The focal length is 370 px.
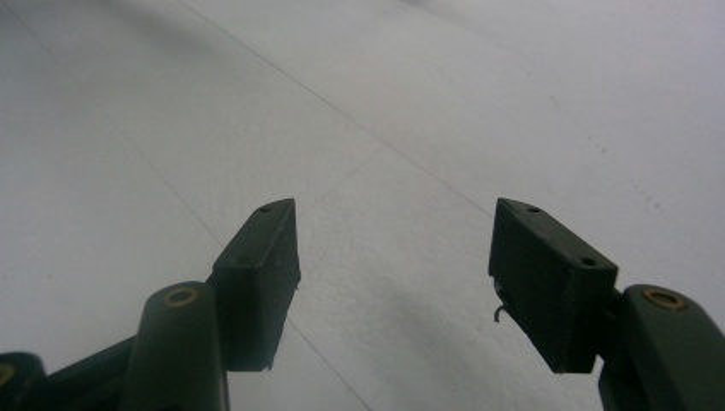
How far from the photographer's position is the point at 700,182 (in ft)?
0.569

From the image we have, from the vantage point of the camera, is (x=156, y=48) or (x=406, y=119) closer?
(x=406, y=119)

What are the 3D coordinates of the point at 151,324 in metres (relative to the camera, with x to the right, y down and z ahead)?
(-0.034, 0.020, 0.060)

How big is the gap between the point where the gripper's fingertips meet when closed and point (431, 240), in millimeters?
54

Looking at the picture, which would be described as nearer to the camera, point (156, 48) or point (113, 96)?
point (113, 96)

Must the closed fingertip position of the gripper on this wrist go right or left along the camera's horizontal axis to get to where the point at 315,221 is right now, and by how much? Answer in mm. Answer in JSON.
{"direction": "left", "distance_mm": 30}

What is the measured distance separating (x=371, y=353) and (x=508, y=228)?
0.249 feet

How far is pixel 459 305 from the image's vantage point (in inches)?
5.75

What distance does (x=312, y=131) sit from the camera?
0.198m

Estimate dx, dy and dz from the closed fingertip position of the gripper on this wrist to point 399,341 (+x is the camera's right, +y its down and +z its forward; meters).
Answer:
(0.005, 0.045, 0.027)

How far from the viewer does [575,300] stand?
0.220 ft

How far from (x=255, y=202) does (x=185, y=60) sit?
12.4 cm

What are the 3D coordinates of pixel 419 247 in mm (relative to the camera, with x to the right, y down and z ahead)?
(25, 18, 160)

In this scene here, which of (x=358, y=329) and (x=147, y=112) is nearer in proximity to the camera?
(x=358, y=329)

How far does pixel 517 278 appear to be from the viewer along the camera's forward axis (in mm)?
86

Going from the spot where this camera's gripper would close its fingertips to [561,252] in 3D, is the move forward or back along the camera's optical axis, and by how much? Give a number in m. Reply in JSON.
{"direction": "back", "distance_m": 0.041}

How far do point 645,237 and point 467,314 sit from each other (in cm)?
8.7

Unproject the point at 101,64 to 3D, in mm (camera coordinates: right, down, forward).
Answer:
(-165, -89, 234)

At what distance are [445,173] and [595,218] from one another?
6.9cm

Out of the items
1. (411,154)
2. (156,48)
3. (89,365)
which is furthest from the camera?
(156,48)

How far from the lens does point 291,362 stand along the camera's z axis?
137 millimetres

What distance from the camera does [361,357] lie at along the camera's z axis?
0.449 feet

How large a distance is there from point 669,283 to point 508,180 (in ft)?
0.244

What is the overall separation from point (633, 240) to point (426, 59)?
147 mm

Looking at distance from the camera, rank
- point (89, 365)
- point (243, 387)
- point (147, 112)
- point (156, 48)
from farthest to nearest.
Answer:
point (156, 48)
point (147, 112)
point (243, 387)
point (89, 365)

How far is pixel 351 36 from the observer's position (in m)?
0.241

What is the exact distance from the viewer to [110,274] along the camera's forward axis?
0.517 feet
